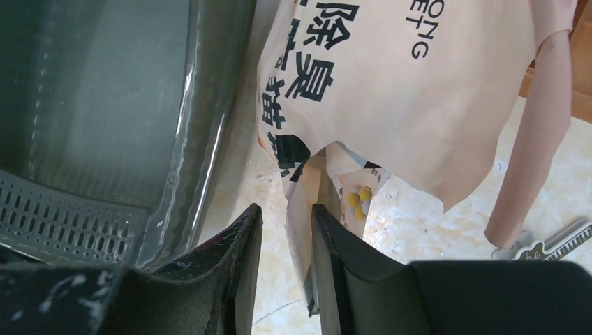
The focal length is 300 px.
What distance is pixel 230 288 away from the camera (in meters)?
0.073

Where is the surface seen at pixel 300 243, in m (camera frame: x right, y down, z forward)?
(0.002, 0.042, 0.170)

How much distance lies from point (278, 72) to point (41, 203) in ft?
0.873

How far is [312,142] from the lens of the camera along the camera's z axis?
0.143 m

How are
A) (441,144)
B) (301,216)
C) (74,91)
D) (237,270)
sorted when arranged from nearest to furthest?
(237,270), (441,144), (301,216), (74,91)

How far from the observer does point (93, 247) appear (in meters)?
0.266

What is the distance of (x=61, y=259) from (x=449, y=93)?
33.0 centimetres

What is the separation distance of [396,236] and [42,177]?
0.409m

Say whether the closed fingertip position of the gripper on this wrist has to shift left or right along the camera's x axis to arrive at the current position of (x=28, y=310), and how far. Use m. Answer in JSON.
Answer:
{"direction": "left", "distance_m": 0.023}

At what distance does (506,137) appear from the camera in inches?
12.17

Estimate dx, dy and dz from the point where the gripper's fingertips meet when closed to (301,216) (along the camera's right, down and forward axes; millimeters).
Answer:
(7, 6, 21)

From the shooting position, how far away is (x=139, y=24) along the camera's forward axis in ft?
1.076

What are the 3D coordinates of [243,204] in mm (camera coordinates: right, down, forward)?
(-59, 39, 335)

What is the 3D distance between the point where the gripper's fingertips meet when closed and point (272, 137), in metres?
0.046

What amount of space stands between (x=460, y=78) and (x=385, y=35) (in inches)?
1.43

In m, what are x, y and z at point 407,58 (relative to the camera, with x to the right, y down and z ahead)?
(0.046, -0.046, 0.125)

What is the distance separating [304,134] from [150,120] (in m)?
0.252

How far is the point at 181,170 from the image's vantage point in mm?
245

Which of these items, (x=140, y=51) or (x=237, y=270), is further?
(x=140, y=51)

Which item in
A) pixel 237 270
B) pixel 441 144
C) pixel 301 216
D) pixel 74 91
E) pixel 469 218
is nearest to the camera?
pixel 237 270

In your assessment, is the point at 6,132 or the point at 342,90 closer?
the point at 342,90

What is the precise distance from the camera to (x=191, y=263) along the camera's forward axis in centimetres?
7.6

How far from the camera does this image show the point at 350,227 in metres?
0.177

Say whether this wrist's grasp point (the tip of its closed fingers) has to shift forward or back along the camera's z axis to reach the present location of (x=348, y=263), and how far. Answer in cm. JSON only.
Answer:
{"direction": "back", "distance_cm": 7.2}

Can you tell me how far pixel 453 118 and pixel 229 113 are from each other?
0.640 ft

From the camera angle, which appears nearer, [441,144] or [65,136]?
[441,144]

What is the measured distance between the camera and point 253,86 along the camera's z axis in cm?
32.6
